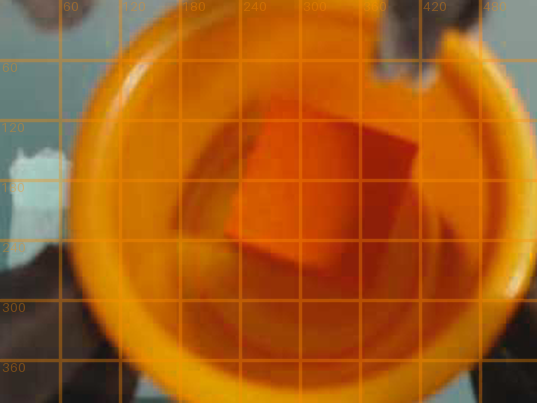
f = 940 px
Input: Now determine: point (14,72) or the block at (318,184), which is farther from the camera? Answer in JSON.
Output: {"value": "point (14,72)"}
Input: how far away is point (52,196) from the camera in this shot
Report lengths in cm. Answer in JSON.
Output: {"value_cm": 23.3}
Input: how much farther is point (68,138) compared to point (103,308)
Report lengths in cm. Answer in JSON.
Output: {"value_cm": 12.9}
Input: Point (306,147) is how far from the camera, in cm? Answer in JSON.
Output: {"value_cm": 11.0}
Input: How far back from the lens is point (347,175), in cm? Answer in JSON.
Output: {"value_cm": 10.9}
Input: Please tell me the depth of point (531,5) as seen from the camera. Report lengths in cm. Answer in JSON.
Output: {"value_cm": 24.2}
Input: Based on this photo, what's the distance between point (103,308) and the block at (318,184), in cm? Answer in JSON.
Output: {"value_cm": 2.8}
